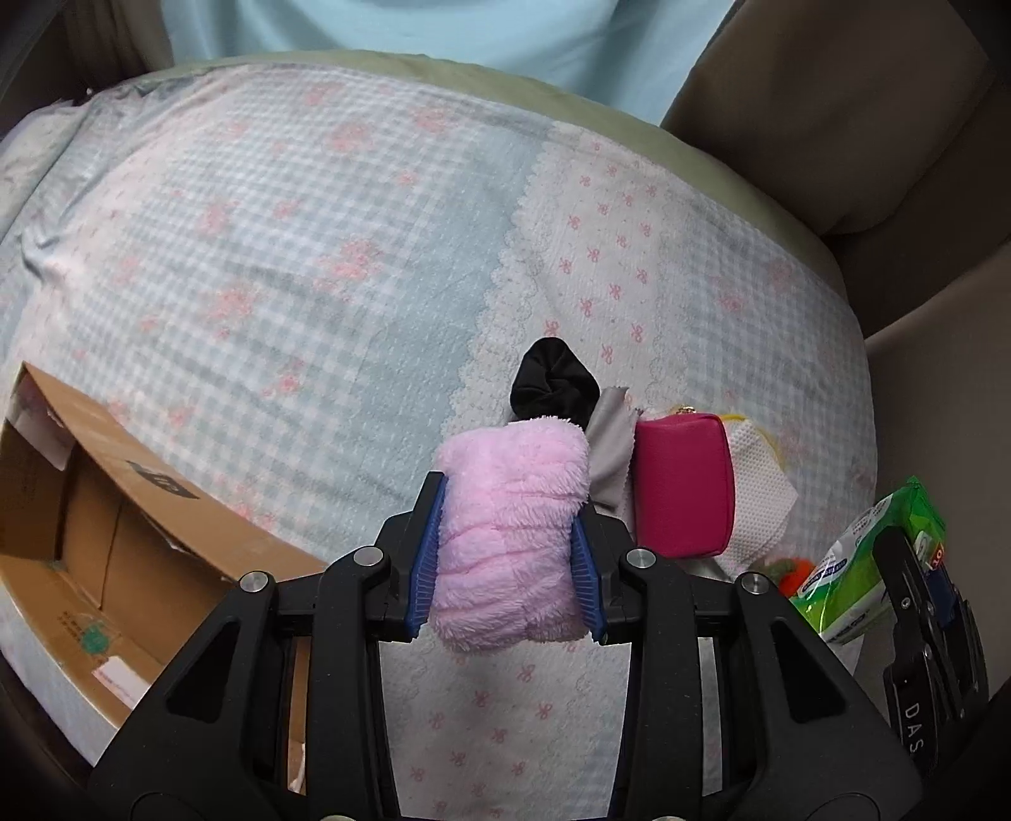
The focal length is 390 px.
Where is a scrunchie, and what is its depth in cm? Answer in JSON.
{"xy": [556, 386], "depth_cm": 25.2}
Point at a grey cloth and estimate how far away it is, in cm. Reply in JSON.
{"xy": [610, 436], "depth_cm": 25.3}
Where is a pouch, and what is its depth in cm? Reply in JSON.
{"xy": [683, 487], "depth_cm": 23.5}
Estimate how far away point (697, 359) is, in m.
0.32
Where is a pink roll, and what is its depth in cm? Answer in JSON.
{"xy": [509, 537], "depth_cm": 9.5}
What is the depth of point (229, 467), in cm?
22.2
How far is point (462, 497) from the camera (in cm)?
10.7
